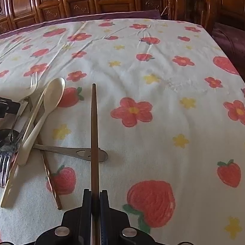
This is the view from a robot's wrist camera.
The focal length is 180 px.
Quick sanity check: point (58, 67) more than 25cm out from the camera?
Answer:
Yes.
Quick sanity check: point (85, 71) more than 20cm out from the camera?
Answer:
Yes.
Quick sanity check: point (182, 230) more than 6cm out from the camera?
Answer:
Yes.
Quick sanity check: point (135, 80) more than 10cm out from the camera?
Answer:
Yes.
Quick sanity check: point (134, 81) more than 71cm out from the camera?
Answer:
No.
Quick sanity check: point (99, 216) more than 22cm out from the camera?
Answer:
No.
